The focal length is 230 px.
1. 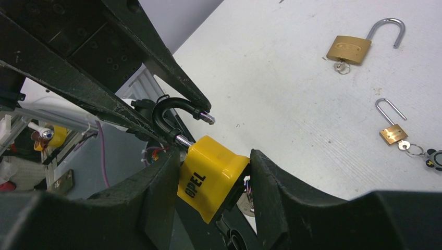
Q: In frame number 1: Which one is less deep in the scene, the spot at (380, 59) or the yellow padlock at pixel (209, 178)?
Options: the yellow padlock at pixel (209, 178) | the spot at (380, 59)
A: the yellow padlock at pixel (209, 178)
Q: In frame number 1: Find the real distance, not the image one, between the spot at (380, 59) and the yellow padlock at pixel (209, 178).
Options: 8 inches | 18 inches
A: 18 inches
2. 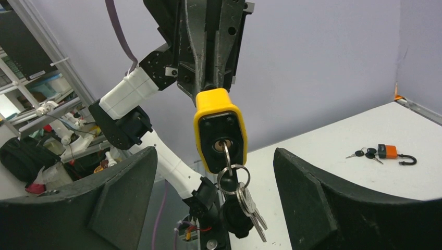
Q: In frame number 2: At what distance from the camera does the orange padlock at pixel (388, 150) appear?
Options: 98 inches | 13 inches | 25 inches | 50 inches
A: 25 inches
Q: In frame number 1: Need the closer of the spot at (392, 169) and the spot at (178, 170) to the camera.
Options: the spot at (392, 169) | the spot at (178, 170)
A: the spot at (178, 170)
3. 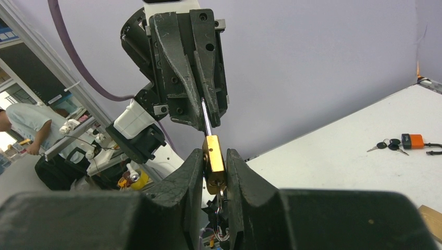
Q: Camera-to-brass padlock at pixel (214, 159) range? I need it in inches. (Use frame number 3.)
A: 5 inches
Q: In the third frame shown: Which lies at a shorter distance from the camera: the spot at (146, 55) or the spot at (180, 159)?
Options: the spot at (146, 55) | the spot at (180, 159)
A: the spot at (146, 55)
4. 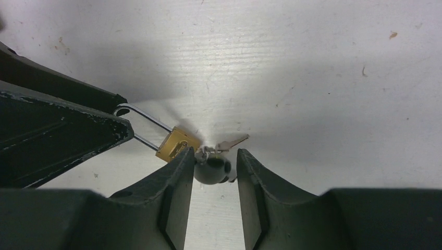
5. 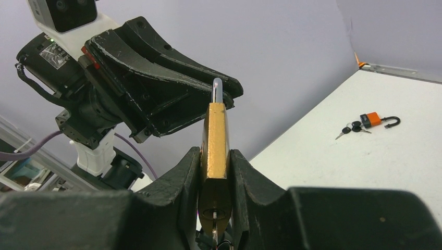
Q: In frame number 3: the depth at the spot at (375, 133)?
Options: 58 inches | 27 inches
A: 27 inches
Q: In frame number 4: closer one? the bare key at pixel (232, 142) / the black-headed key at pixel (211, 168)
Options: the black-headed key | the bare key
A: the black-headed key
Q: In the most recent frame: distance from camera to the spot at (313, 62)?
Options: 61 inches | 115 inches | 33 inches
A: 33 inches
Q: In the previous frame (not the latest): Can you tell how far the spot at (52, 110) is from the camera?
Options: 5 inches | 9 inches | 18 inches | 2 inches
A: 5 inches
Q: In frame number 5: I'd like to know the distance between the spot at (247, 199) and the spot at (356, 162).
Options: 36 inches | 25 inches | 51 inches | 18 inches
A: 25 inches
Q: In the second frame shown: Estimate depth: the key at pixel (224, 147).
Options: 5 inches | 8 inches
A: 5 inches
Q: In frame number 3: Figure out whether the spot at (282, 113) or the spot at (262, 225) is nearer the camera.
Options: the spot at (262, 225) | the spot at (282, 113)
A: the spot at (262, 225)
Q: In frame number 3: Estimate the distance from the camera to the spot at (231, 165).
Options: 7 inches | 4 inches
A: 4 inches
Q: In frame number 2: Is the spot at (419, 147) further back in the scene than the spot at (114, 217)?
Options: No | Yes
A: Yes
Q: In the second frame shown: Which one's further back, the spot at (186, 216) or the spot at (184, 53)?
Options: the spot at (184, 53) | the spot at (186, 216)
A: the spot at (186, 216)
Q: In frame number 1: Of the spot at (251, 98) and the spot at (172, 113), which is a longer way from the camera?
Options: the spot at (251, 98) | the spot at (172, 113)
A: the spot at (172, 113)
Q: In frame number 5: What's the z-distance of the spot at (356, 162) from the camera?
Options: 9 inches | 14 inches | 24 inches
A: 24 inches
